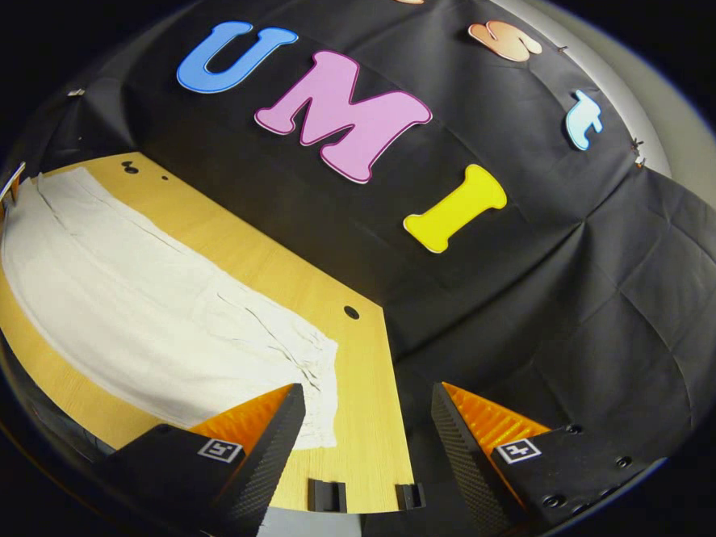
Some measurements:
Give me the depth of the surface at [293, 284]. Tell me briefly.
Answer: 0.673 meters from the camera.
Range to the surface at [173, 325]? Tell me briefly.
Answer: 0.327 meters, roughly.
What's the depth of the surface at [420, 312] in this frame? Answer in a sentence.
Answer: It's about 0.870 meters away.
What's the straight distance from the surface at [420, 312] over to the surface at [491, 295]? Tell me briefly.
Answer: Around 0.261 meters.
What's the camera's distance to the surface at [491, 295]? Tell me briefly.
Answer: Roughly 0.796 meters from the viewpoint.
